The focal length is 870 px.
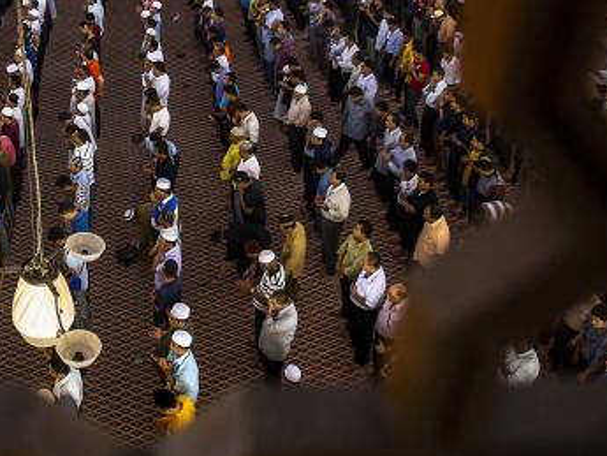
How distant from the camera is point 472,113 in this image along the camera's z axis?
10.6m

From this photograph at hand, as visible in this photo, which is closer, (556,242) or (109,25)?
(556,242)

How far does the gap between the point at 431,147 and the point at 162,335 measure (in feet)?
18.4

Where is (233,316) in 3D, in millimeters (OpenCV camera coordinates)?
(-715, 842, 8582)

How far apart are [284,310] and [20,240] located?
3.64 metres

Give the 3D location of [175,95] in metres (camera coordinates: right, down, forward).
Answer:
(-1.91, -1.95, 12.59)

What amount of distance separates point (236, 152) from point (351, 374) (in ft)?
9.35

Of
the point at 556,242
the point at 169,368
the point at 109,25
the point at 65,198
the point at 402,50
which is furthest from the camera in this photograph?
the point at 109,25

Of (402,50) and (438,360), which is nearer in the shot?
(438,360)

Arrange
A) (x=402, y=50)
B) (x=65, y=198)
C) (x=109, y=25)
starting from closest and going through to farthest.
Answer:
1. (x=65, y=198)
2. (x=402, y=50)
3. (x=109, y=25)

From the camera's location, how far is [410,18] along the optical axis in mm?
13911

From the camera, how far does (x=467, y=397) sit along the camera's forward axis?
3.59ft

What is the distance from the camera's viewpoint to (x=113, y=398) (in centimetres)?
749

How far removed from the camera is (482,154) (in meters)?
9.86

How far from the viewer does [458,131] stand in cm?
1047

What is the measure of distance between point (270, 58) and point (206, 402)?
6.65 metres

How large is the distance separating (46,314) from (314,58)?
963 centimetres

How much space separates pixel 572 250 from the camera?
3.18ft

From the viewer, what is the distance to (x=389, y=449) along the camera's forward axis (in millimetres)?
1140

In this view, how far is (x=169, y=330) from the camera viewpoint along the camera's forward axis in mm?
7037

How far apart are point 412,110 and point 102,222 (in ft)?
14.7

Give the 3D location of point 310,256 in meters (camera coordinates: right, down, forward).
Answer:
(0.04, 0.28, 9.53)

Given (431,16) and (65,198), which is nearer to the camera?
(65,198)
